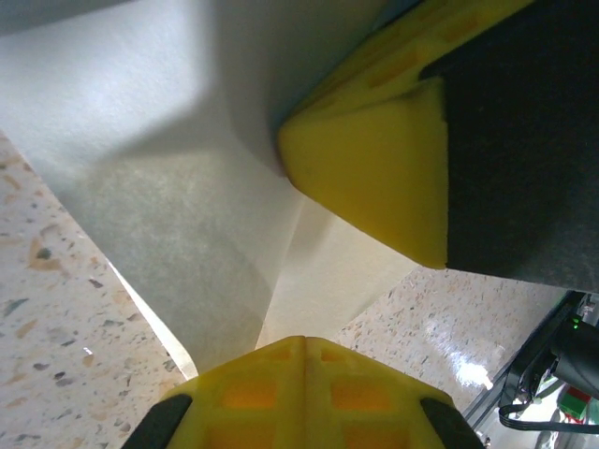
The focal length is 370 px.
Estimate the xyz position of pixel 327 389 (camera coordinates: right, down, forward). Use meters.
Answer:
(0.005, 0.030, 0.067)

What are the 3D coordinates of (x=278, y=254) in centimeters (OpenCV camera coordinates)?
(-0.5, 0.8, 9.2)

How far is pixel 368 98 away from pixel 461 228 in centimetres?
2.6

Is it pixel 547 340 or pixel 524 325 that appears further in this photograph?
pixel 547 340

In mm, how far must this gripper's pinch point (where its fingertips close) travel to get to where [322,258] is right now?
27

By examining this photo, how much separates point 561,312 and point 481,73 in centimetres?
41.4

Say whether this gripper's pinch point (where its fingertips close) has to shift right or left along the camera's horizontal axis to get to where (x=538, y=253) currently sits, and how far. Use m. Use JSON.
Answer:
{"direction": "right", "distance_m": 0.038}

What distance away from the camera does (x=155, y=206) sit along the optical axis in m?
0.068

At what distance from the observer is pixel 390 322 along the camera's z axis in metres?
0.144

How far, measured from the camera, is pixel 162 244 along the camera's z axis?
0.071m

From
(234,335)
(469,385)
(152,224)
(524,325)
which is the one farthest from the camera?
(524,325)

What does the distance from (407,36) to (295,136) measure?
29 mm

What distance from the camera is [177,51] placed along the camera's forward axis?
0.205 feet

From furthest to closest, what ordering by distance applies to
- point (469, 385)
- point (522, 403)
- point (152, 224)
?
point (522, 403) → point (469, 385) → point (152, 224)

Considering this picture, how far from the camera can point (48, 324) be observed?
6.3cm

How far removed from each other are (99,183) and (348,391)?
0.196ft

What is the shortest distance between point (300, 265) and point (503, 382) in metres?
0.304

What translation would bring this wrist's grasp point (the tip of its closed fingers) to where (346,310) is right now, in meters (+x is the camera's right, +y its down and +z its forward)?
(0.014, -0.006, 0.027)

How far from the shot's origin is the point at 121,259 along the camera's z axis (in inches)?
2.65

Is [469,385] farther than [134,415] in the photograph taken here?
Yes

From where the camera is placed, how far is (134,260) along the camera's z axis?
2.71 inches

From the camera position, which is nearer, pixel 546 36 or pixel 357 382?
pixel 546 36

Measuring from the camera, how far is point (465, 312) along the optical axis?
0.195 metres

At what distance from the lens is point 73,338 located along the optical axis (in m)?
0.067

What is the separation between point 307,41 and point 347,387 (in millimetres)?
72

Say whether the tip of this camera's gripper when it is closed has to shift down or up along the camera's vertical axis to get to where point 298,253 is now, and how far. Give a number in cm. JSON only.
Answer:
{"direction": "up", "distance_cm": 2.7}

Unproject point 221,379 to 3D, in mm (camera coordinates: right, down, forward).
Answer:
(-15, 30, 70)
